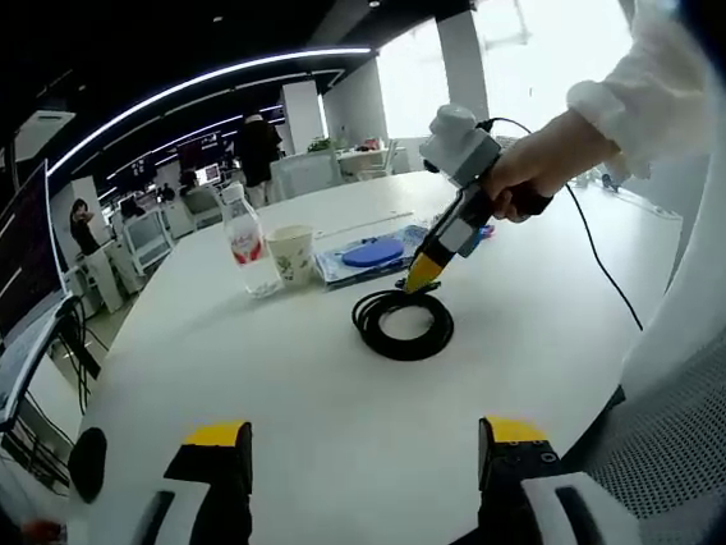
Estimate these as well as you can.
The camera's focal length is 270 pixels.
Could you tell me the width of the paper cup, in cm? 5.9 centimetres
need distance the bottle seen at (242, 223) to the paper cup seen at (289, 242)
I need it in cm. 7.5 centimetres
